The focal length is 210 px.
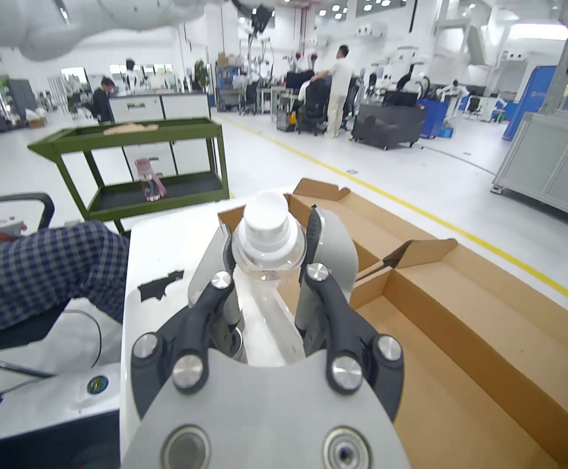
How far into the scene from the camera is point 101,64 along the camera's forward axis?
4.481 metres

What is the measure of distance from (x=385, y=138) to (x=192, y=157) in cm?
261.7

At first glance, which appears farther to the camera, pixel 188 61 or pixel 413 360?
pixel 188 61

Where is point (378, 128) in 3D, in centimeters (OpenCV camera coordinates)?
(146.8, -143.8, 301.1)

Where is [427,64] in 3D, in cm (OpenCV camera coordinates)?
(189.6, -204.4, 246.1)

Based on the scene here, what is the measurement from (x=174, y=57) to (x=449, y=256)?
22.262ft

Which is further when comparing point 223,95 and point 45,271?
point 223,95

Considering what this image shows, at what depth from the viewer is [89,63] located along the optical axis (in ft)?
14.396

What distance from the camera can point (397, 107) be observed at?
9.087ft

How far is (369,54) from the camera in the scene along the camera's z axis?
4471 millimetres

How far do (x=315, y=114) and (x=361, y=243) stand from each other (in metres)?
3.927

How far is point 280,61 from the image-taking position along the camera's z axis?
504.0cm

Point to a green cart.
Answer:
(128, 165)

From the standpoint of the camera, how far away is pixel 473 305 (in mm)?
321

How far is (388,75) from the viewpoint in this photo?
9.609 feet

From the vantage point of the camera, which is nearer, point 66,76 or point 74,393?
point 74,393

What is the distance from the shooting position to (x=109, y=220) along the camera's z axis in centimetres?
92.1

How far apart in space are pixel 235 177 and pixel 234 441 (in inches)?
92.96
